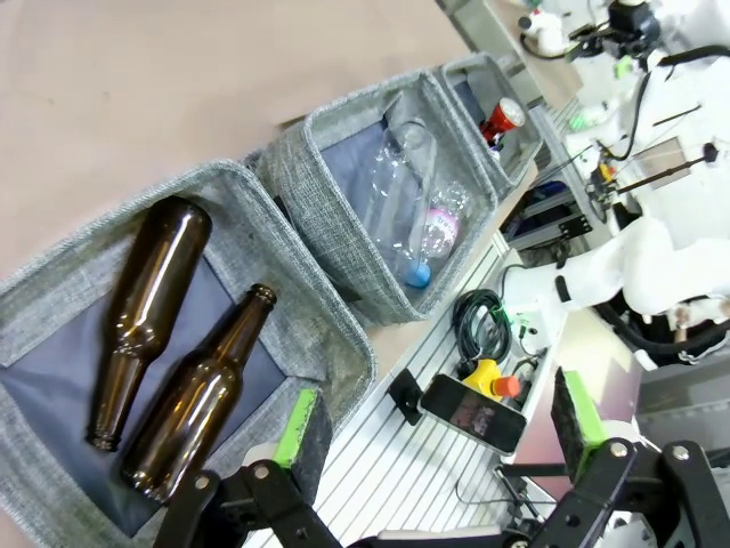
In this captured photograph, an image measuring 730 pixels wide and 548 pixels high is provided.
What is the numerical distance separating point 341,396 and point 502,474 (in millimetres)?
420

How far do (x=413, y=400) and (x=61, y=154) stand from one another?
0.59 m

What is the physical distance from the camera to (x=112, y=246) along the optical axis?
0.942 feet

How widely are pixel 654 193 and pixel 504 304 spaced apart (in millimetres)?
2632

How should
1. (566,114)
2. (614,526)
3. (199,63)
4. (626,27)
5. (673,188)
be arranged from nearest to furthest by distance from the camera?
1. (199,63)
2. (626,27)
3. (614,526)
4. (566,114)
5. (673,188)

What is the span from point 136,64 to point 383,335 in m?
0.41

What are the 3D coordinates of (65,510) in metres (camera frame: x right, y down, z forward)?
(-0.219, 0.168, 0.209)

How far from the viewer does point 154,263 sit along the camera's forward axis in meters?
0.28

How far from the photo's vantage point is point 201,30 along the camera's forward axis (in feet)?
1.31

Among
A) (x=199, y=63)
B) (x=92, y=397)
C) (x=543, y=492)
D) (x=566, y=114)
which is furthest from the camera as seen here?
(x=566, y=114)

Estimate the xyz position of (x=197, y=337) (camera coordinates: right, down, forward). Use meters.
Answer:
(-0.141, 0.048, 0.327)

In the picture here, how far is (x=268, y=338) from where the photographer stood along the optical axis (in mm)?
364

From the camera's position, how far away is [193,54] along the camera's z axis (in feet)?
1.27

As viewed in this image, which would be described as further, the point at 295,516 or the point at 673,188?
the point at 673,188

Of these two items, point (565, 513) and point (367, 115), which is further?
point (367, 115)

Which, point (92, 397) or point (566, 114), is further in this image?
point (566, 114)

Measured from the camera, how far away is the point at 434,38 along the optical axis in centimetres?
76.0

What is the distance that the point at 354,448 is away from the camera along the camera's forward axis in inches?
22.46

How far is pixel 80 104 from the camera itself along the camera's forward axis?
0.967 ft

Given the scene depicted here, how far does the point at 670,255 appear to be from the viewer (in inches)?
23.69

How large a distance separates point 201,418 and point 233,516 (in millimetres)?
195

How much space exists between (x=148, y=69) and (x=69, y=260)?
230mm

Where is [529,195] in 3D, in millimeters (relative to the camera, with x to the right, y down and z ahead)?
(1006, -518, 2370)
